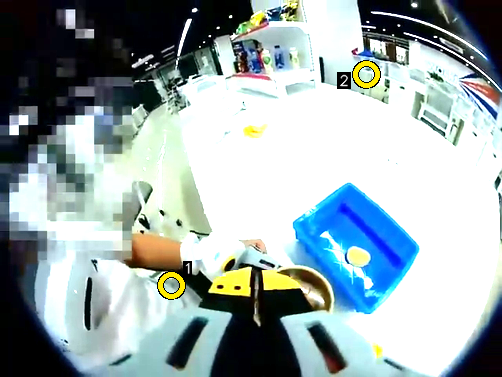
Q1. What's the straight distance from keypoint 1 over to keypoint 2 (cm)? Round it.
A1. 298cm

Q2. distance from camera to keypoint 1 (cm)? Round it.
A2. 32cm

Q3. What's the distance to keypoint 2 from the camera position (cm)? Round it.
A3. 165cm

